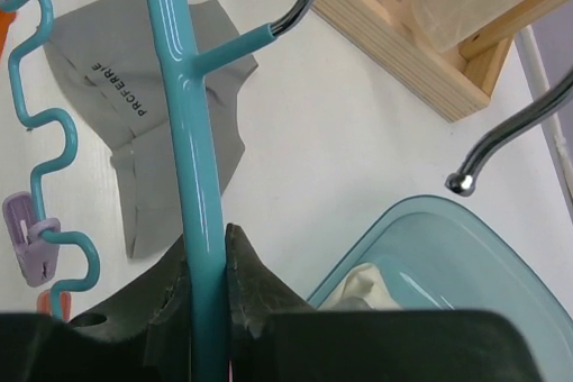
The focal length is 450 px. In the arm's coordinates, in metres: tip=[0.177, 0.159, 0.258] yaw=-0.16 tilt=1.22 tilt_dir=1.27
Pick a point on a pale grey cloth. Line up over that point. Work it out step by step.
Pale grey cloth: pixel (99, 48)
Going straight down, the gripper lands at: (120, 290)
Error right in the picture ≈ -0.035 m
Error up in the picture ≈ 0.213 m
Picture right, in the arm's axes = (cos(yaw), sin(yaw)) = (cos(-0.16), sin(-0.16)) = (0.987, -0.159)
Picture up, in the arm's axes = (-sin(yaw), cos(yaw)) = (0.159, 0.987)
Move = error right × picture right + error up × picture up = -0.035 × (0.987, -0.159) + 0.213 × (0.159, 0.987) = (-0.001, 0.216) m
Target = tip + move = (0.177, 0.159) + (-0.001, 0.216) = (0.176, 0.375) m
Distance to move = √((-0.001)² + 0.216²) = 0.216 m
Lined up already (within 0.02 m)? 0.216 ≥ 0.02, so no
